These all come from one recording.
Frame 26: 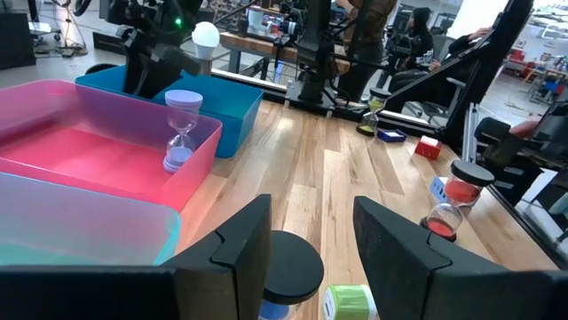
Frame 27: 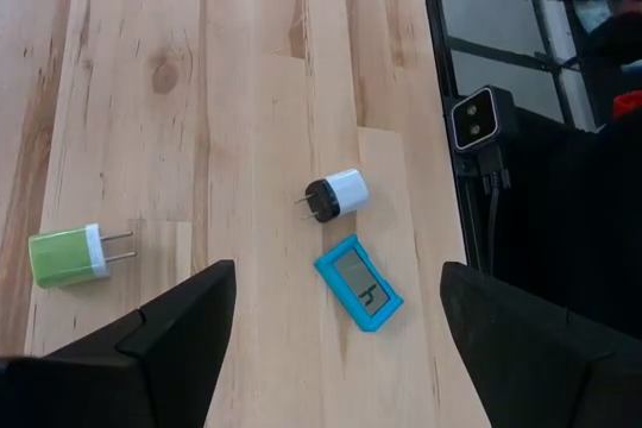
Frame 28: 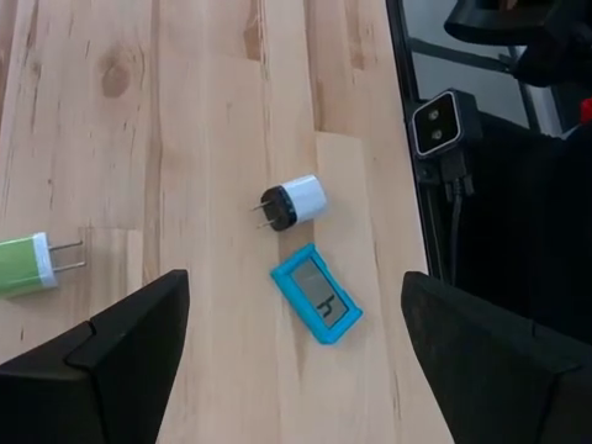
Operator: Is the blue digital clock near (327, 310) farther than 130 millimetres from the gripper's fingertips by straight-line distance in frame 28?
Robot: yes
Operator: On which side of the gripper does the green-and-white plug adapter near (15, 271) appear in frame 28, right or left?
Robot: left
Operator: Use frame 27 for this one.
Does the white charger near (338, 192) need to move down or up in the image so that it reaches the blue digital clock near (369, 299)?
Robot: down
